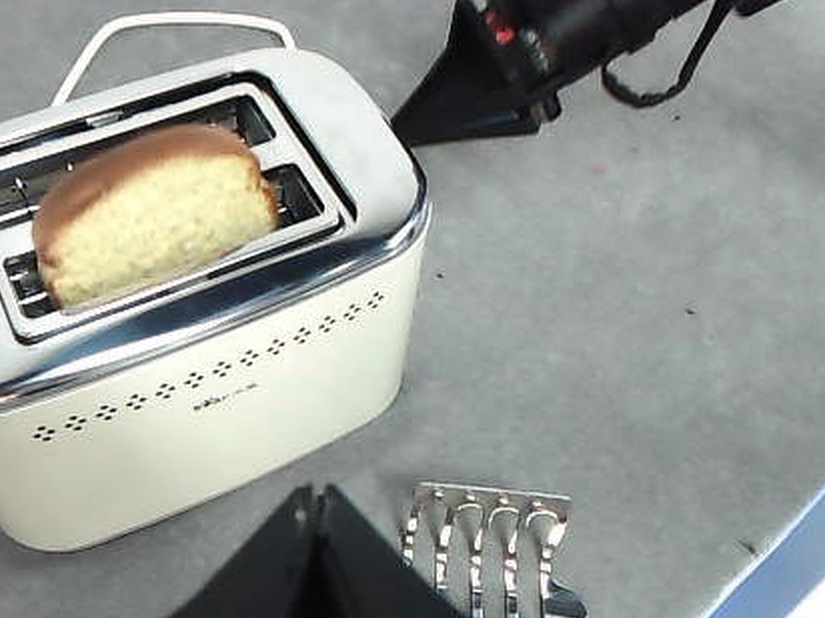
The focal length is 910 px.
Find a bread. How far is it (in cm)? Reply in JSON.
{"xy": [155, 209], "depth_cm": 37.3}
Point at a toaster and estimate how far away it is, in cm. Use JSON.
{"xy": [93, 419], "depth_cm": 37.9}
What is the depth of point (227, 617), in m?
0.09
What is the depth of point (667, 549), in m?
0.51
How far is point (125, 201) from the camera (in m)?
0.37
